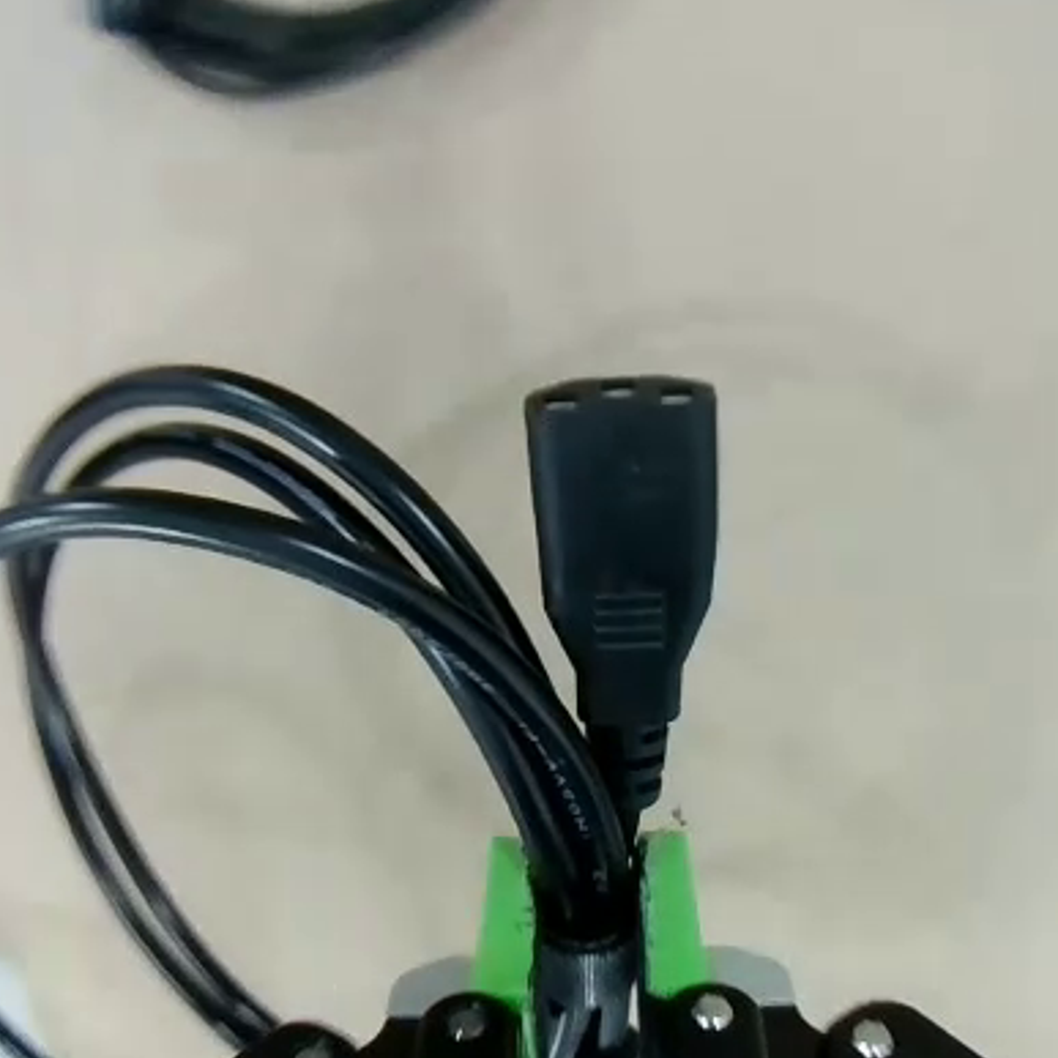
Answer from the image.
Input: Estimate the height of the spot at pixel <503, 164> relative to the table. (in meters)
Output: Approximately 0.00 m.
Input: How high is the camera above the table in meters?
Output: Approximately 0.25 m.
